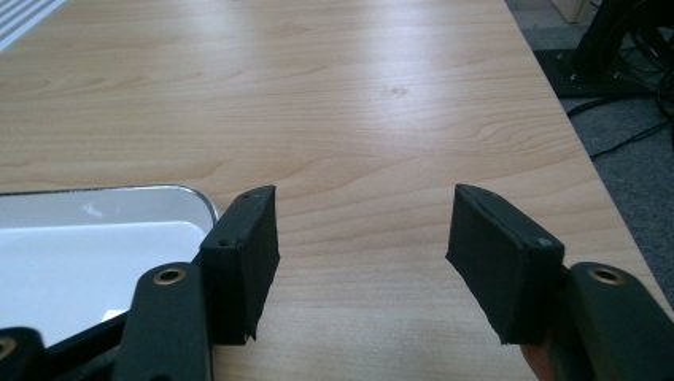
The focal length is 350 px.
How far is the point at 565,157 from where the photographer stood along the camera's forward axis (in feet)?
0.589

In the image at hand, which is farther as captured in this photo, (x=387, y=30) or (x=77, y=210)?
(x=387, y=30)

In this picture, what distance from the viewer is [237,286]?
0.069 meters

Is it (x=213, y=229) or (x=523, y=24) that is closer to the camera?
(x=213, y=229)

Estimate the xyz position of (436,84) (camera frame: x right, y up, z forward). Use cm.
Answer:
(6.7, 7.1, 23.1)

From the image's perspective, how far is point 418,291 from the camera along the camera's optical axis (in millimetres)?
144

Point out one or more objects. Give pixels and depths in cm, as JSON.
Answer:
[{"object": "tray", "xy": [94, 230], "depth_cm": 17.4}]

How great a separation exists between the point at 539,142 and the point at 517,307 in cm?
14.8

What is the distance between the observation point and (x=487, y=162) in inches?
7.21

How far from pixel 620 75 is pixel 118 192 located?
1571mm

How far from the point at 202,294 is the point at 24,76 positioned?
14.13 inches

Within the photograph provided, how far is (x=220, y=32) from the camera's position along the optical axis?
0.314 m

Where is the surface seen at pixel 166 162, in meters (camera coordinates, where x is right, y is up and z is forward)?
(-0.103, 0.017, 0.209)

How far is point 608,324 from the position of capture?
5.4cm

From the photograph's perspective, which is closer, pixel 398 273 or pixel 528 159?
pixel 398 273

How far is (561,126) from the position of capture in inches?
7.67

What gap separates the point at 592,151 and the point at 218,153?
46.25 inches

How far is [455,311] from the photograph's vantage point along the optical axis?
5.38 inches
